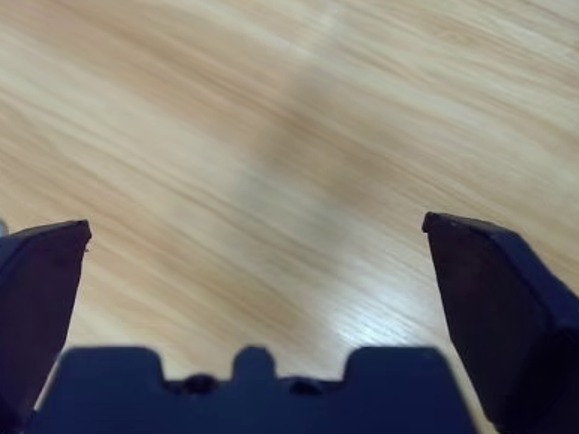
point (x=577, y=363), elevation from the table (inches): 9.5
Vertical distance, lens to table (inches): 12.6
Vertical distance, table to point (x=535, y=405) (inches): 9.1
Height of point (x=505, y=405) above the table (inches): 9.0
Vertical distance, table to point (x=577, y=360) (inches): 9.5
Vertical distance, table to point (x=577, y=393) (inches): 9.5
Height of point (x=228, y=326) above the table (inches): 0.0
